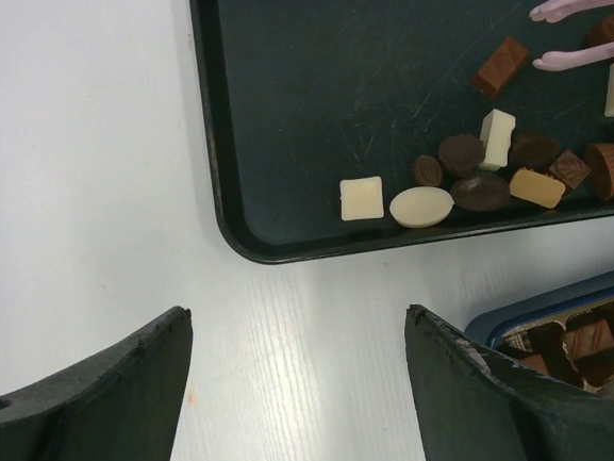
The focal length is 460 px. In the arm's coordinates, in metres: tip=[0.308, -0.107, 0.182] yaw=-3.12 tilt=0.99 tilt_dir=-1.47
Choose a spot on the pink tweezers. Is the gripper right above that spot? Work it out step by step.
Pink tweezers: pixel (557, 61)
Where the gripper would land: (330, 307)
Error right in the image: about 0.156 m
Error up in the image: about 0.165 m
Image right, in the arm's axes = (cos(yaw), sin(yaw)) = (cos(-3.12), sin(-3.12)) = (-1.000, -0.022)
Image up, in the arm's axes = (-sin(yaw), cos(yaw)) = (0.022, -1.000)
Move = error right * image right + error up * image up = 0.156 * (-1.000, -0.022) + 0.165 * (0.022, -1.000) = (-0.152, -0.168) m
New position = tip + move = (0.308, -0.107) + (-0.152, -0.168) = (0.156, -0.275) m
Length of the move = sqrt((-0.152)^2 + (-0.168)^2) = 0.227 m
Lined up (within 0.02 m)? 0.227 >= 0.02, so no
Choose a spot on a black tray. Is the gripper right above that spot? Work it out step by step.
Black tray: pixel (337, 93)
Where the gripper would land: (330, 307)
Error right in the image: about 0.007 m
Error up in the image: about 0.152 m
Image right, in the arm's axes = (cos(yaw), sin(yaw)) = (cos(-3.12), sin(-3.12)) = (-1.000, -0.022)
Image up, in the arm's axes = (-sin(yaw), cos(yaw)) = (0.022, -1.000)
Move = error right * image right + error up * image up = 0.007 * (-1.000, -0.022) + 0.152 * (0.022, -1.000) = (-0.004, -0.152) m
New position = tip + move = (0.308, -0.107) + (-0.004, -0.152) = (0.304, -0.259) m
Length of the move = sqrt((-0.004)^2 + (-0.152)^2) = 0.152 m
Lined up (within 0.02 m)? 0.152 >= 0.02, so no
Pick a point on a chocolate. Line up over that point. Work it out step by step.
Chocolate: pixel (500, 68)
Where the gripper would land: (330, 307)
Error right in the image: about 0.114 m
Error up in the image: about 0.156 m
Image right, in the arm's axes = (cos(yaw), sin(yaw)) = (cos(-3.12), sin(-3.12)) = (-1.000, -0.022)
Image up, in the arm's axes = (-sin(yaw), cos(yaw)) = (0.022, -1.000)
Move = error right * image right + error up * image up = 0.114 * (-1.000, -0.022) + 0.156 * (0.022, -1.000) = (-0.111, -0.159) m
New position = tip + move = (0.308, -0.107) + (-0.111, -0.159) = (0.197, -0.266) m
Length of the move = sqrt((-0.111)^2 + (-0.159)^2) = 0.194 m
Lined up already (within 0.02 m)? 0.194 >= 0.02, so no
